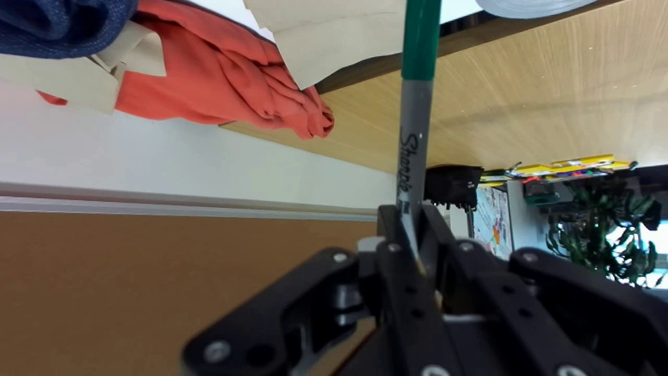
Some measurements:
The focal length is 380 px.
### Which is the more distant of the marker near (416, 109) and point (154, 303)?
Point (154, 303).

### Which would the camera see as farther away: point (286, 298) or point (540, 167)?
Point (540, 167).

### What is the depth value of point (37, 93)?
57.4 centimetres.

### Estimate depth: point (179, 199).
75.2 centimetres.

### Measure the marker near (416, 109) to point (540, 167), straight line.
162.6 centimetres.

